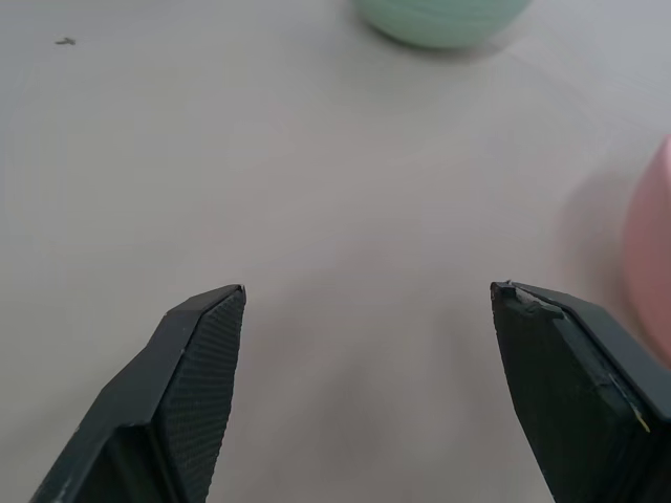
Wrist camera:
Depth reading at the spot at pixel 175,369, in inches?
about 2.5 in

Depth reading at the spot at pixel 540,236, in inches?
about 7.0 in

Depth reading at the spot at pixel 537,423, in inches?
about 3.0 in

